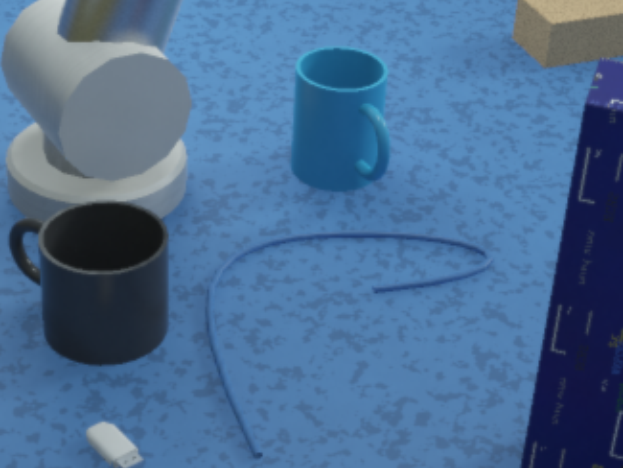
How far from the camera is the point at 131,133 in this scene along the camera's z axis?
1088 mm

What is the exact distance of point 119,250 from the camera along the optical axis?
3.425 ft

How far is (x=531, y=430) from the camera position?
891 millimetres

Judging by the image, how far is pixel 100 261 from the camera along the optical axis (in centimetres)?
104.9

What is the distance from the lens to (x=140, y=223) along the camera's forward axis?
1.024m

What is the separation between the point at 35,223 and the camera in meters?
1.012

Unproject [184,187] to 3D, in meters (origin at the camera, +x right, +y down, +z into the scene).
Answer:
(-0.099, -0.037, 1.163)

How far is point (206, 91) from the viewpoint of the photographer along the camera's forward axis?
4.287ft

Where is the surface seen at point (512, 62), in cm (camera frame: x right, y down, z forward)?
(18.9, -16.1, 138.2)

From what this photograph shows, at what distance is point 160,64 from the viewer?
1.069m
